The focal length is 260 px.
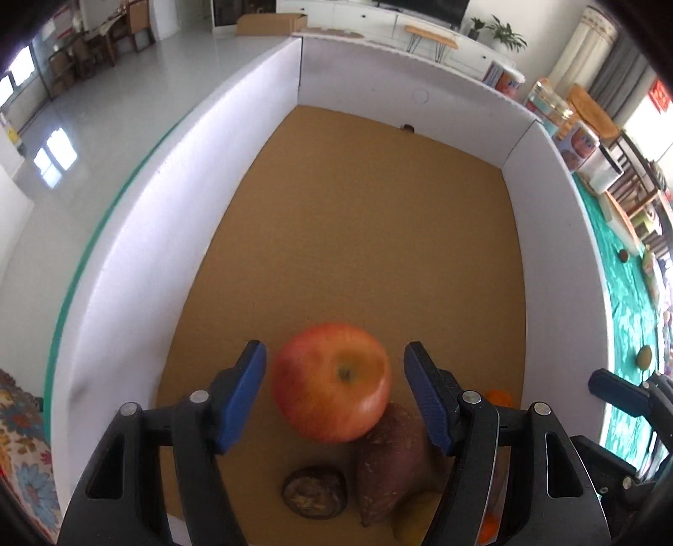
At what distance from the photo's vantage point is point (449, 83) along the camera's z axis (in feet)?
0.64

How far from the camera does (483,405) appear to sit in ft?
0.23

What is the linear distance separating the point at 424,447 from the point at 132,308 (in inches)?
6.83

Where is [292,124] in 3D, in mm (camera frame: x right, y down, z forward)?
(-42, -158, 232)

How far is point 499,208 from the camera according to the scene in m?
0.23

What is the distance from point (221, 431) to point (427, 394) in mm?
74

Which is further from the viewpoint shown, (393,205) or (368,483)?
(393,205)

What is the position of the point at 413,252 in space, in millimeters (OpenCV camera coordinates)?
(62, -19, 193)

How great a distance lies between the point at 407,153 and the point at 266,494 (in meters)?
0.32

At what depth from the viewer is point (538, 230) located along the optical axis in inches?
7.57

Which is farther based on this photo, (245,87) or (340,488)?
(245,87)

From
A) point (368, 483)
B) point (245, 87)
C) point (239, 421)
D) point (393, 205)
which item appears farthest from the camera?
point (393, 205)

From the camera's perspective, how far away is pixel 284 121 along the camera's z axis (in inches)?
9.22

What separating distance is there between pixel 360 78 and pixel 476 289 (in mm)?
244

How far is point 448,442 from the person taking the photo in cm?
6.2

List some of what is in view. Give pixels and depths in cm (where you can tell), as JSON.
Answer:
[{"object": "brown sweet potato", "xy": [391, 457], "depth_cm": 10.6}, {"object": "white-walled box", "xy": [235, 167], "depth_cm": 19.1}, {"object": "red apple", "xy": [332, 381], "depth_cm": 9.5}, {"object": "kiwi", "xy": [644, 356]}, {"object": "dark wrinkled fruit", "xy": [314, 491], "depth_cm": 10.8}]

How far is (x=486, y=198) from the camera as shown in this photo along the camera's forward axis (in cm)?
23.3

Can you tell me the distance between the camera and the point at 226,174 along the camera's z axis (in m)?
0.18
